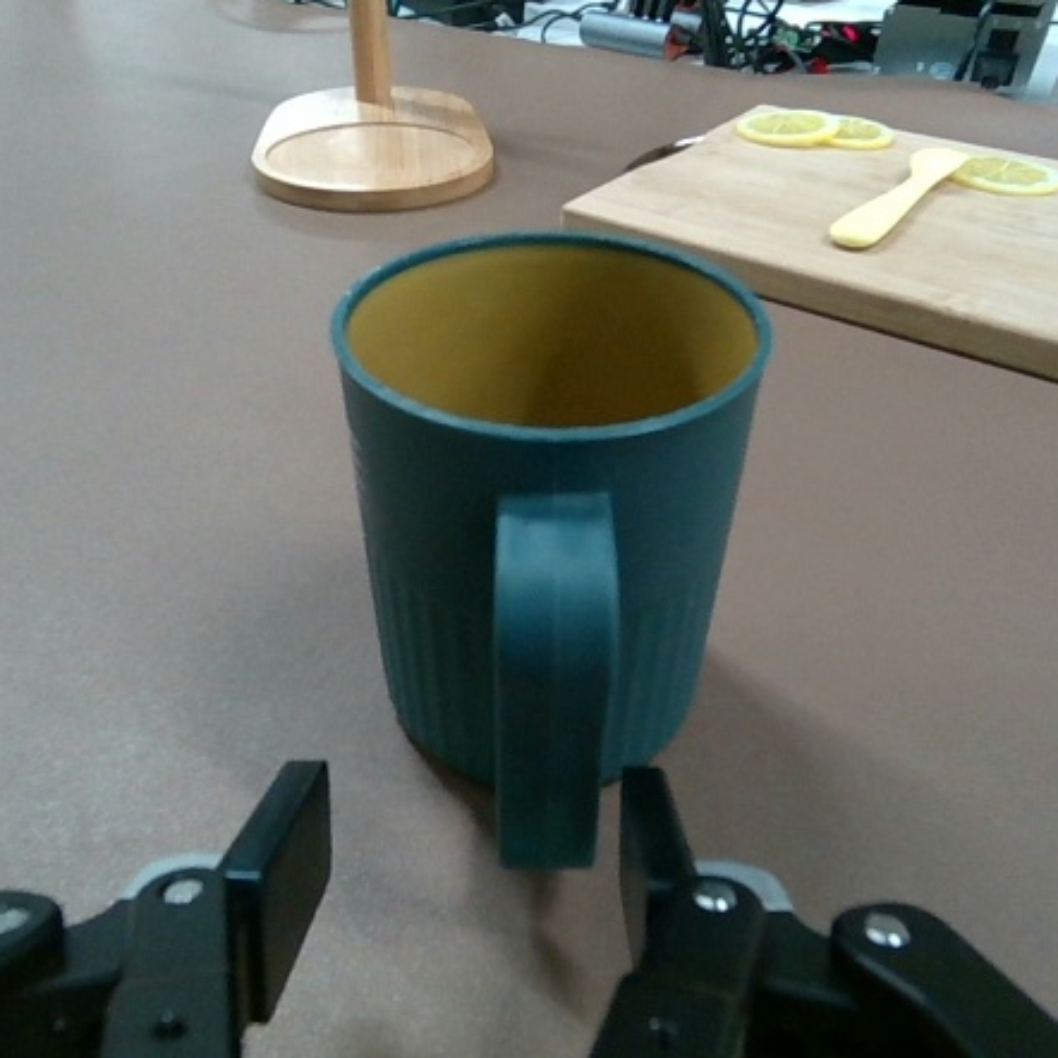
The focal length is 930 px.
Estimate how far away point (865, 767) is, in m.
0.21
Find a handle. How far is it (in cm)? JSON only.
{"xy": [558, 573], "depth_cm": 13.4}
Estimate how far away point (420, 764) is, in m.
0.21
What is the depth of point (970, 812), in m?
0.20
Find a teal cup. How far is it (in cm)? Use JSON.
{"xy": [554, 386], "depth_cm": 22.3}
